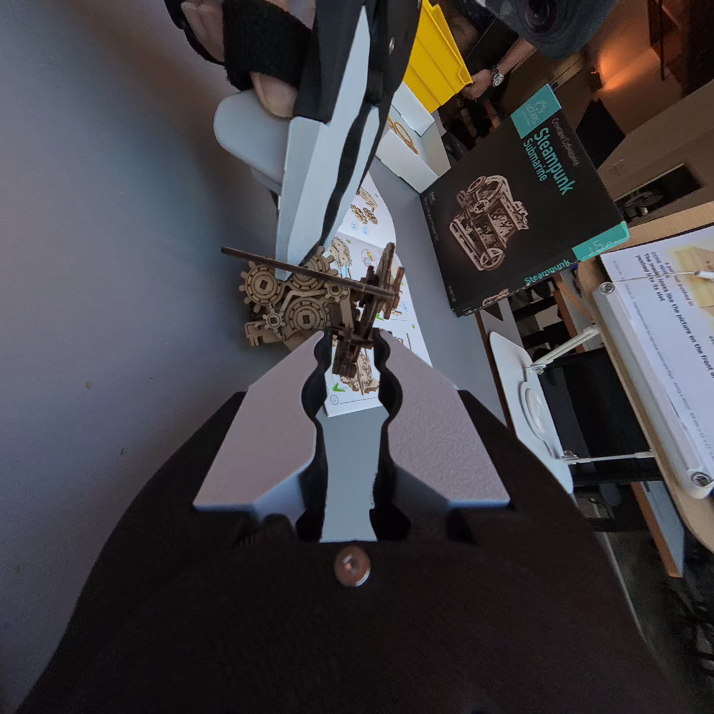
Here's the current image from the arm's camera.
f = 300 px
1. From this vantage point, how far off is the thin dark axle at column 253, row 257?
135 mm
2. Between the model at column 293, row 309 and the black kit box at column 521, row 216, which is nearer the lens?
the model
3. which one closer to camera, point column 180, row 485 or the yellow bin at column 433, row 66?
point column 180, row 485
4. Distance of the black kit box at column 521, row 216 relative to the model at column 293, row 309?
298 mm
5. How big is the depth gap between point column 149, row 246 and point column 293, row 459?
73 mm
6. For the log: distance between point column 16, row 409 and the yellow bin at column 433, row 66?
610 mm
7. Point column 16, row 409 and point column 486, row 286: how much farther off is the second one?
242 mm
